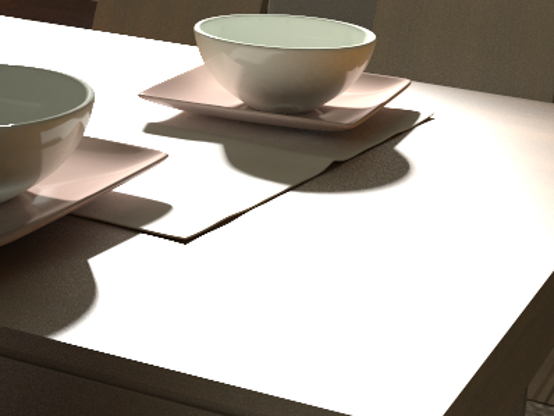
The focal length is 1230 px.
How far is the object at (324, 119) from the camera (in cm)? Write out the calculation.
Edges: (140, 93), (384, 103)
Actual size: about 31.7 cm
Size in the image = sqrt((384 - 140)^2 + (103 - 93)^2) = 244 px
Depth = focal length * actual size / size in the image = 1230 * 31.7 / 244 = 159.8 cm
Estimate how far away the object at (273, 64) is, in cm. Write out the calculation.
Edges: (194, 37), (373, 49)
Actual size: about 23.2 cm
Size in the image = sqrt((373 - 194)^2 + (49 - 37)^2) = 179 px
Depth = focal length * actual size / size in the image = 1230 * 23.2 / 179 = 159.4 cm
